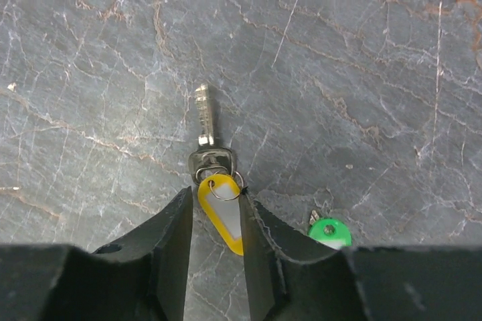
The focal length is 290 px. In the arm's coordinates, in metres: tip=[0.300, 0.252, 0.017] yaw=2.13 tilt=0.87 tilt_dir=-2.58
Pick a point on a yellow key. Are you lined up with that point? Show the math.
Yellow key: pixel (221, 210)
Going straight down, the gripper lands at: (215, 193)
Error right in the picture ≈ 0.003 m
Error up in the picture ≈ -0.009 m
Picture right, in the arm's axes = (cos(yaw), sin(yaw)) = (cos(2.13), sin(2.13)) = (-0.531, 0.848)
Picture up, in the arm's axes = (-sin(yaw), cos(yaw)) = (-0.848, -0.531)
Move = error right * picture right + error up * picture up = 0.003 * (-0.531, 0.848) + (-0.009) * (-0.848, -0.531) = (0.006, 0.007) m
New position = tip + move = (0.300, 0.252) + (0.006, 0.007) = (0.306, 0.259) m
Distance to move = sqrt(0.006^2 + 0.007^2) = 0.009 m
Lined up (within 0.02 m)? 0.009 < 0.02, so yes
